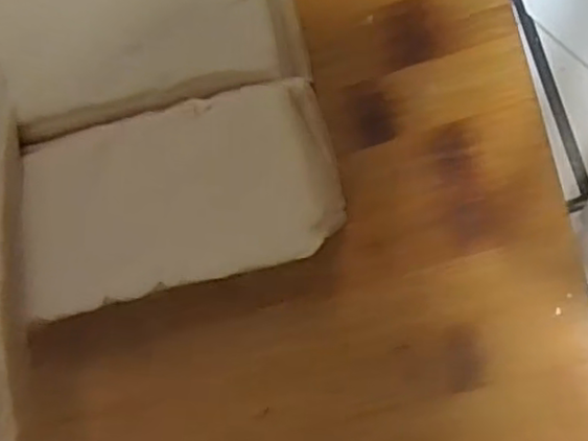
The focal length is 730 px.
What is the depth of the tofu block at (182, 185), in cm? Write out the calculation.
Edges: (22, 236), (335, 160)
Real span ≈ 8.9 cm
Span in pixels = √((335 − 22)² + (236 − 160)²) = 322 px
Distance from the camera = focal length × real span / span in pixels = 730 × 8.9 / 322 = 20.2 cm
